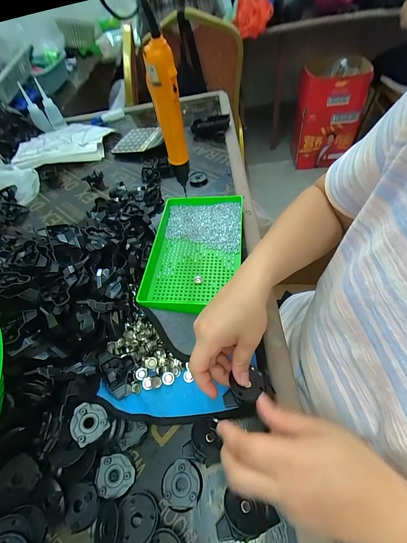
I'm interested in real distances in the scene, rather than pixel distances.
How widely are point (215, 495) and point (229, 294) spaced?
0.204 m

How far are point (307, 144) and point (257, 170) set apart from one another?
343 millimetres

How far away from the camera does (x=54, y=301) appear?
36.1 centimetres

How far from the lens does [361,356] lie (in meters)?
0.264

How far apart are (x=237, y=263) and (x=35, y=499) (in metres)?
0.374

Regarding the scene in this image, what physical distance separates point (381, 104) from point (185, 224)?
1.553 metres

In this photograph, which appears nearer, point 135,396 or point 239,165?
point 135,396

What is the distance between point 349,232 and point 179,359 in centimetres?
26.1

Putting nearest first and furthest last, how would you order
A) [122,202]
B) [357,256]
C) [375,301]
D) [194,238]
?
1. [375,301]
2. [357,256]
3. [194,238]
4. [122,202]

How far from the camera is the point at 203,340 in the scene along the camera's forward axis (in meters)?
0.274

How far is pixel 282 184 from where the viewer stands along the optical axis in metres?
1.638

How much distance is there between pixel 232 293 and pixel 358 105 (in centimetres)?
145.8

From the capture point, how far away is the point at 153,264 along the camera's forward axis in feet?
1.488

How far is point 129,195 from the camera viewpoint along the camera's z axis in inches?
23.35

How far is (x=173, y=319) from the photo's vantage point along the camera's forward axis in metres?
0.368

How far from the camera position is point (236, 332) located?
27.3 centimetres

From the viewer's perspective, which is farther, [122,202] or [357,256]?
[122,202]

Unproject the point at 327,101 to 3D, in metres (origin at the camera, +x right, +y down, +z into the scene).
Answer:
(0.582, -0.797, 1.264)

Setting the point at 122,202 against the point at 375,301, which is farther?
the point at 122,202

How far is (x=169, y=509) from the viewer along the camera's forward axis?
0.272m

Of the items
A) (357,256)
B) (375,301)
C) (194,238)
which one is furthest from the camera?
(194,238)

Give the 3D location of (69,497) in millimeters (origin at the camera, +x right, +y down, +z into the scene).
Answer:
(-140, 235, 279)

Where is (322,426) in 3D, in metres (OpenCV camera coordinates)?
(0.096, 0.125, 0.217)
